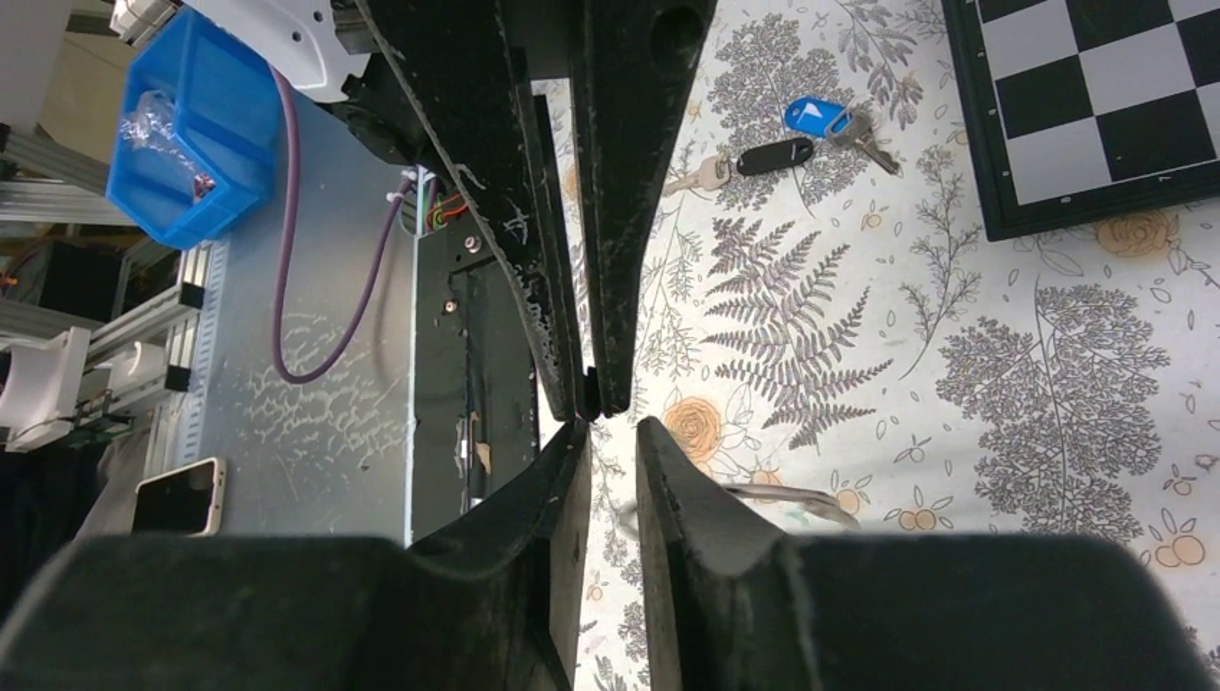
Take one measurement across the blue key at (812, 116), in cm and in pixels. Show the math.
True size ≈ 4.1 cm
Edges: (785, 109), (847, 125)
Size in the image = √((847 - 785)² + (125 - 109)²) = 64 px
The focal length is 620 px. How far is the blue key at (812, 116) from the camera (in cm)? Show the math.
Distance from the camera = focal length × true size / size in the image = 620 × 4.1 / 64 = 39.7 cm
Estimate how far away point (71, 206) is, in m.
2.074
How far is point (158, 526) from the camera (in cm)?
66.1
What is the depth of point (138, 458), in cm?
77.4
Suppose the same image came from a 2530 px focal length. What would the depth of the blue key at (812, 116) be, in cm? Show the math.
Distance from the camera = focal length × true size / size in the image = 2530 × 4.1 / 64 = 162.1 cm
